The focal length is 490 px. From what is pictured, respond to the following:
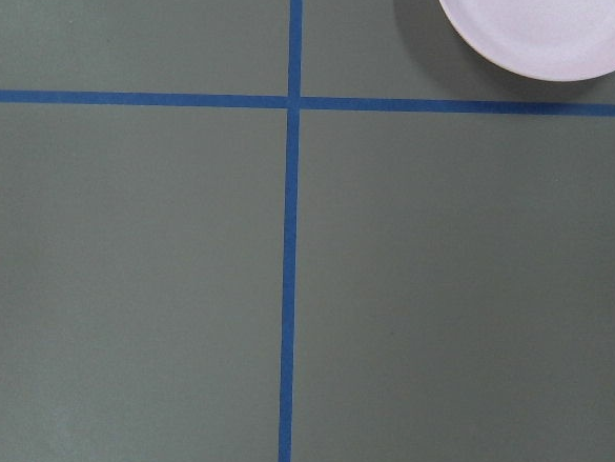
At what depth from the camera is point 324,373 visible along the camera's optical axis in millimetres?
396

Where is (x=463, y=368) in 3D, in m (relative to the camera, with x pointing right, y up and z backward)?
(0.125, -0.111, -0.395)

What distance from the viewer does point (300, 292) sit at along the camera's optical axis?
39.6 centimetres

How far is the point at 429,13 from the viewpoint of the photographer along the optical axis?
0.392m

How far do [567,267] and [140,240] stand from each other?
0.346m

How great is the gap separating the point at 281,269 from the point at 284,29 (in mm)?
195

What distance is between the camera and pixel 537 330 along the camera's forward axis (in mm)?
393

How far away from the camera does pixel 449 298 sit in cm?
39.4

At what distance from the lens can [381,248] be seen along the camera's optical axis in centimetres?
39.5

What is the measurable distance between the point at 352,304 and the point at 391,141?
0.136 m

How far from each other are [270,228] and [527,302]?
0.706ft

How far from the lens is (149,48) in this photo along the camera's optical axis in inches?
15.58

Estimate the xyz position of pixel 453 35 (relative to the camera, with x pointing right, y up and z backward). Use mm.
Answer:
(118, 158, -392)

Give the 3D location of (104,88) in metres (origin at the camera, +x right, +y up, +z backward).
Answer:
(-0.165, 0.116, -0.397)

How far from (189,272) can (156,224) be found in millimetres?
47

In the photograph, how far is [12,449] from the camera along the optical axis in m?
0.400

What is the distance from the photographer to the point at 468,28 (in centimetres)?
37.6

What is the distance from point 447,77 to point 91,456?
0.422 metres
